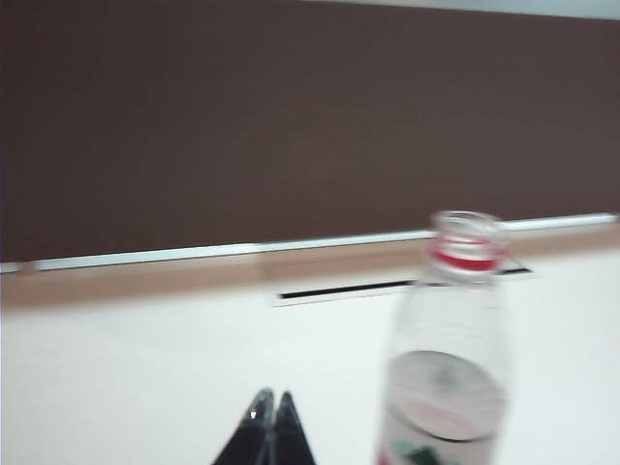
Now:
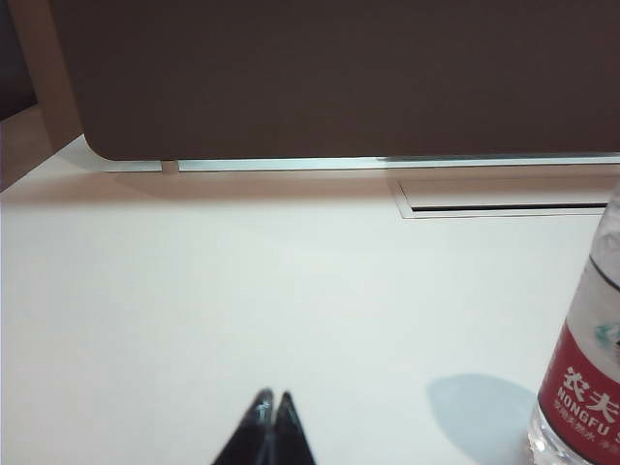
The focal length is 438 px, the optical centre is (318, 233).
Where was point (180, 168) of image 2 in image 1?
[40, 266]
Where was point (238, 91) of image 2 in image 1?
[102, 191]
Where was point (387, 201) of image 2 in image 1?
[259, 290]
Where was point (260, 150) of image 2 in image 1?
[128, 245]
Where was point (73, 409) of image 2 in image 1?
out of view
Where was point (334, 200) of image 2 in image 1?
[207, 292]
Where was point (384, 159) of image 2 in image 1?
[256, 243]
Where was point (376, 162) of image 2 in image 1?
[249, 246]
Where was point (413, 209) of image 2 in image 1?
[282, 296]
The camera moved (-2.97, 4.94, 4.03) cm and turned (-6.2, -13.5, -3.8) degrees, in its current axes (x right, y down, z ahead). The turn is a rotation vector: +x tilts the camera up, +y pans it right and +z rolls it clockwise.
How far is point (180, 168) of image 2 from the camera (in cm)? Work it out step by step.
Match in image 1: (40, 266)
Lens distortion: small
With the camera's turn undone = (40, 266) rotated by (6.2, 13.5, 3.8) degrees = (168, 204)
Disparity in y = 204 - 168 = 36 px
Pixels from centre = 204 - 233 = -29 px
Depth = (focal length * move down - pixels from centre * move ahead) / disparity = (438 * 4.94 - (-29) * 4.03) / 36 = (2163.72 - (-116.87)) / 36 = 2280.59 / 36 = 63.3 cm
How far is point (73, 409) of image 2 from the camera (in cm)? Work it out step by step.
Match in image 1: out of view, so can't triangulate
Depth by eye ~ 28.0 cm
